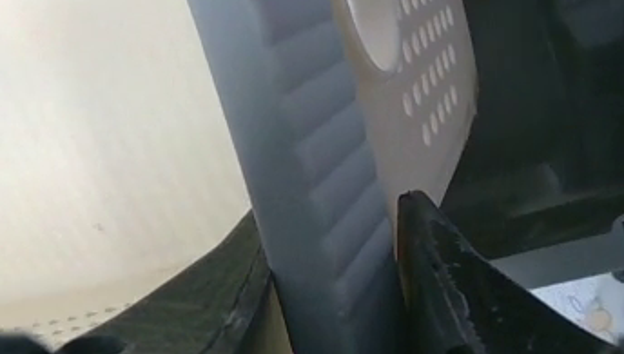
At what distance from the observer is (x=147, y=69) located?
0.319 meters

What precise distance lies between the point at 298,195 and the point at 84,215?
26.4cm

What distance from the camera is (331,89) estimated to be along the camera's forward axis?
0.358ft

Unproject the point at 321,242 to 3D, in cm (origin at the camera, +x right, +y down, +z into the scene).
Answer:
(0.1, 0.8, 10.3)

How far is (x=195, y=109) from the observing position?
318 mm

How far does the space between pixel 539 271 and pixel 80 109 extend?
0.197 m

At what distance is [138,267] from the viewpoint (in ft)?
1.135

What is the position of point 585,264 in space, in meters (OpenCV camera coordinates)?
(0.087, 0.028, 0.249)

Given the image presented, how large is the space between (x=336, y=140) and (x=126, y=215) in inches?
9.72

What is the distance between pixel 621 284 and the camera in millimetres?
400

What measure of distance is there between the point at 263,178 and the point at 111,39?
23.7 centimetres

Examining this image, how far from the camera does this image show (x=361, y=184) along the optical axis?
11.4 centimetres

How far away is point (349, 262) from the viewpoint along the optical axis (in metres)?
0.107

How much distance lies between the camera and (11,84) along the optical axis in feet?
1.111

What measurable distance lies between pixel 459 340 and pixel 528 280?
189 millimetres

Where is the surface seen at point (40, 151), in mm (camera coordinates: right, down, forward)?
(-117, -12, 345)

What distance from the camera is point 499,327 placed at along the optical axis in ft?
0.269
